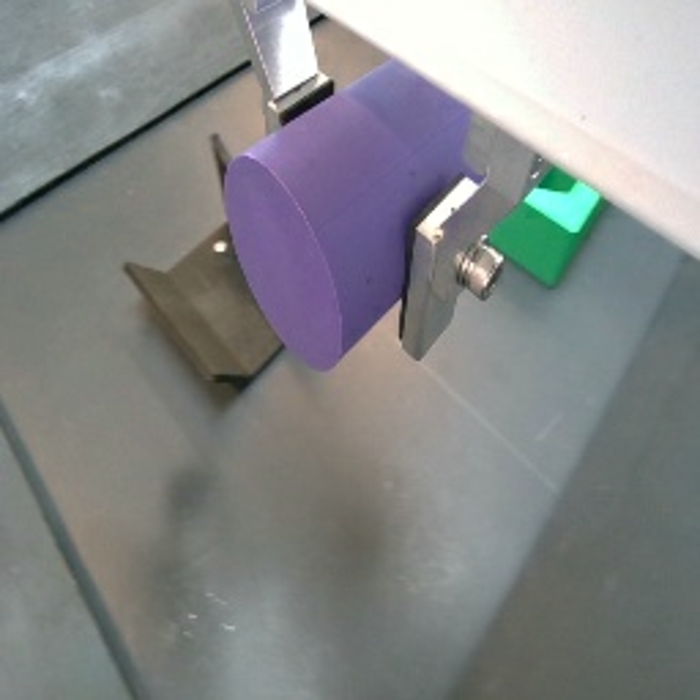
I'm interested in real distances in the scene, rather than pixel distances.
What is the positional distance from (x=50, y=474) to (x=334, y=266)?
0.291m

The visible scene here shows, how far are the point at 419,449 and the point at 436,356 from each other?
0.063 m

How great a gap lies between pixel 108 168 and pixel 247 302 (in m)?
0.226

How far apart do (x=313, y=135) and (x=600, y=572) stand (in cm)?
22.7

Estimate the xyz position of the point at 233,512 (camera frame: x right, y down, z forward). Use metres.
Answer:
(-0.073, 0.082, 0.285)

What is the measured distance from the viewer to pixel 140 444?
309 mm

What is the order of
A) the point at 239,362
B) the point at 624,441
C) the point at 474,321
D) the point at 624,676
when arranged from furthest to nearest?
the point at 474,321
the point at 239,362
the point at 624,441
the point at 624,676

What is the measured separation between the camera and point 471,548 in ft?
0.895

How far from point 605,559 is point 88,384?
363 mm

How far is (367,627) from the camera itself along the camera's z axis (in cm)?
25.3

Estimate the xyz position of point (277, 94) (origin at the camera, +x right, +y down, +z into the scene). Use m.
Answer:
(-0.021, -0.061, 0.135)

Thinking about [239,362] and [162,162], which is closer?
[239,362]

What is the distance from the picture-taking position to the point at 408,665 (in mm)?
244

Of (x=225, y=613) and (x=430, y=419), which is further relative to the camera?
(x=430, y=419)

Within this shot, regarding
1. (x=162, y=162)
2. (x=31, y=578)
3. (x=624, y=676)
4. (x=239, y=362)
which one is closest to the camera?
(x=624, y=676)

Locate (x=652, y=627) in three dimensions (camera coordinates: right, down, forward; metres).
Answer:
(0.142, 0.095, 0.194)

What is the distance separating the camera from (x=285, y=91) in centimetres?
13.6

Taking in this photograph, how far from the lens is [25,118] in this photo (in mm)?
422

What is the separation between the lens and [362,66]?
0.536 meters

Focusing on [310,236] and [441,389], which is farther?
[441,389]

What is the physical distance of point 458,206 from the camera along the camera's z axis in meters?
0.105

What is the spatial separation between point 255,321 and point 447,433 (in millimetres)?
165

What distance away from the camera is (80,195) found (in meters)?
0.432
